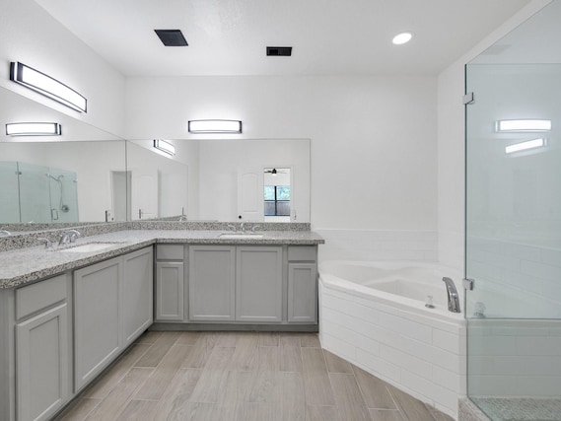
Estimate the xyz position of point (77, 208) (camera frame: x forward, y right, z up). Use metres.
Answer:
(2.56, -1.72, 0.02)

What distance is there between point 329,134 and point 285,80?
2.49 ft

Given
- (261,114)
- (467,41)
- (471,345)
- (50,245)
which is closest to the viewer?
(471,345)

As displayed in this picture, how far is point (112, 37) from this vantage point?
2.60 meters

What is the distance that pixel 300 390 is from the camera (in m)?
1.99

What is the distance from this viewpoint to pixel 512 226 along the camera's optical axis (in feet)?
5.31

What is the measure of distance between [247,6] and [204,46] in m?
0.70

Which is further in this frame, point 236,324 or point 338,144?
point 338,144

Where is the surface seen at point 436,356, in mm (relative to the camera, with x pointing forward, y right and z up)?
(1896, 924, -869)

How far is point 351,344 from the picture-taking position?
2.36 metres

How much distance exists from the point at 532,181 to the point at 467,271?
60 cm

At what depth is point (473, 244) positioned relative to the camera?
5.96 ft

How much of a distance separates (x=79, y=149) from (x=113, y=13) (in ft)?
3.62

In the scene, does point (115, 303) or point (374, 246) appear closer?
point (115, 303)

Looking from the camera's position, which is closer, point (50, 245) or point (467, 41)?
point (50, 245)

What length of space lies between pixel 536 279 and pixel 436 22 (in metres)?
1.99

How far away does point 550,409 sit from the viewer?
1433 millimetres

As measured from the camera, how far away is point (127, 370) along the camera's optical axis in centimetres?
216

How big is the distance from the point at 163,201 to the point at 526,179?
122 inches

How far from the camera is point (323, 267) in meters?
3.07

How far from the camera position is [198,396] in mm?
1891

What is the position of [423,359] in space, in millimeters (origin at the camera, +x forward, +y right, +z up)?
(1951, 874, -914)

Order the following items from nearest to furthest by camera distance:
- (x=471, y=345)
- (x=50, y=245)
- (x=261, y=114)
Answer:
1. (x=471, y=345)
2. (x=50, y=245)
3. (x=261, y=114)
